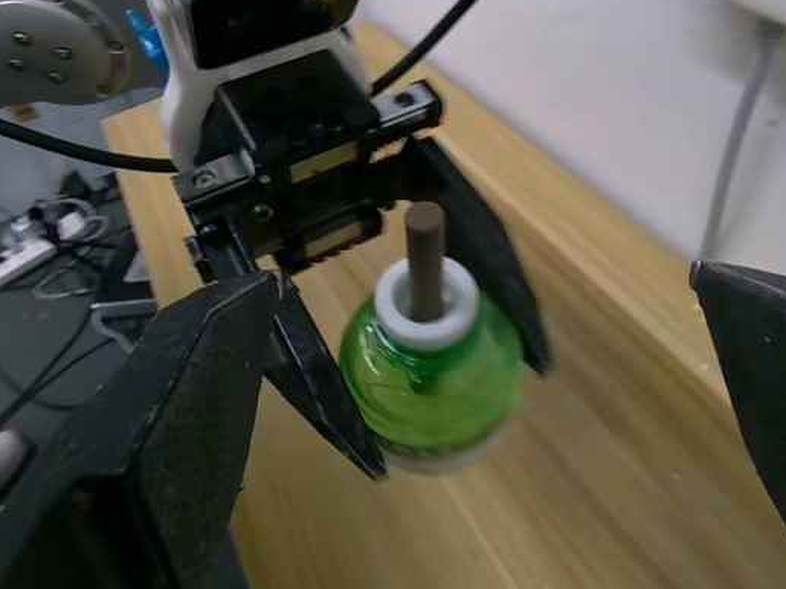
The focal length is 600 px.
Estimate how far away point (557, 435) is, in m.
0.305
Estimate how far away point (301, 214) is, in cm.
16.6
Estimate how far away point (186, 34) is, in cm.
11.9
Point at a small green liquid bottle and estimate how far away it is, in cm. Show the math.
Location: (435, 385)
Endpoints: (371, 300), (493, 440)
Size in the image = √((493 − 371)² + (440 − 300)²) = 186 px
Physical size ≈ 4.2 cm
Distance from the camera = focal length × physical size ÷ size in the image = 600 × 4.2 ÷ 186 = 13.5 cm
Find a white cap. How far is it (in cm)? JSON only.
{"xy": [460, 292], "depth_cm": 13.7}
